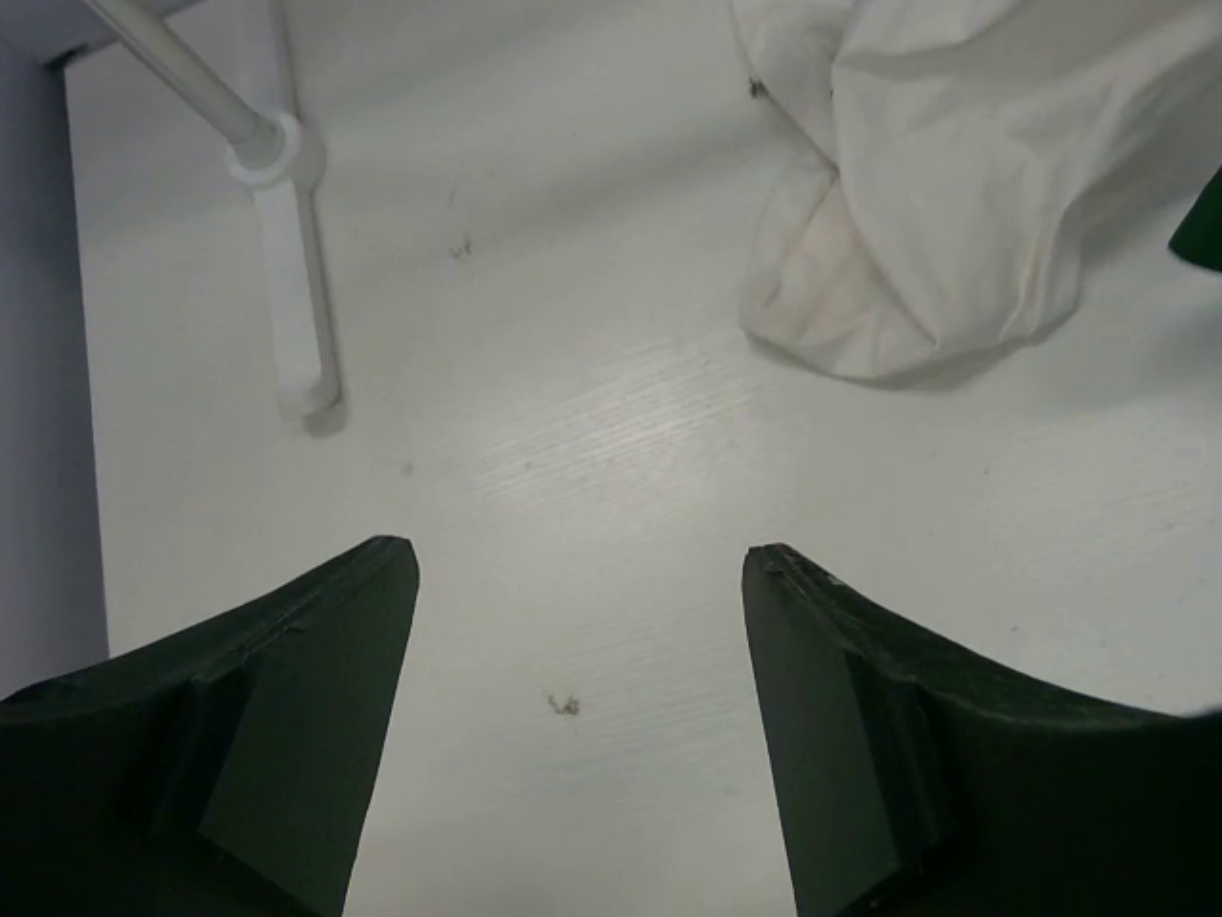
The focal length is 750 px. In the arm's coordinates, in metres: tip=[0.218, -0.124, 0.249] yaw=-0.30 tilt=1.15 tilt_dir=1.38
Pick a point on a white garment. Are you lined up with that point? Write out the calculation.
White garment: pixel (919, 243)
Where the gripper would land if it went straight down: (699, 619)
Gap right in the image ~ 0.112 m
Gap up in the image ~ 0.166 m
Image right, in the arm's axes = (cos(yaw), sin(yaw)) = (cos(-0.30), sin(-0.30)) = (0.955, -0.296)
Image up, in the arm's axes = (-sin(yaw), cos(yaw)) = (0.296, 0.955)
Move = gap right * image right + gap up * image up = 0.112 * (0.955, -0.296) + 0.166 * (0.296, 0.955) = (0.156, 0.125) m
Target = tip + move = (0.218, -0.124) + (0.156, 0.125) = (0.374, 0.001) m
Length of the move = sqrt(0.156**2 + 0.125**2) = 0.200 m
Lined up (within 0.02 m)? 0.200 >= 0.02, so no
